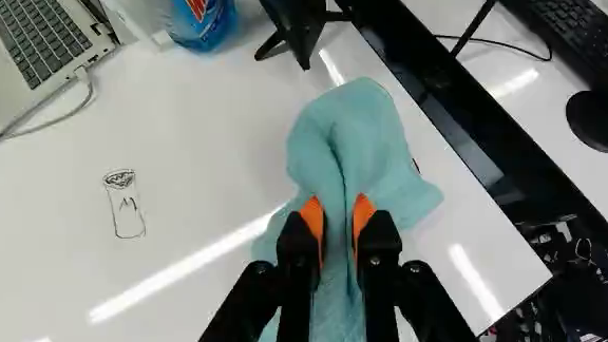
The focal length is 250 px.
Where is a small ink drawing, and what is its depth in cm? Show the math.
Position in the image: (125, 204)
Endpoints: (111, 207), (138, 202)
Apparent size = √((138 - 111)² + (207 - 202)²) = 27 px
Physical size ≈ 3.3 cm
Distance from the camera = focal length × physical size / apparent size = 250 × 3.3 / 27 = 30.6 cm
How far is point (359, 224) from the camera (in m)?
0.133
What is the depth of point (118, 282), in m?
0.271
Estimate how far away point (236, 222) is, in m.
0.292
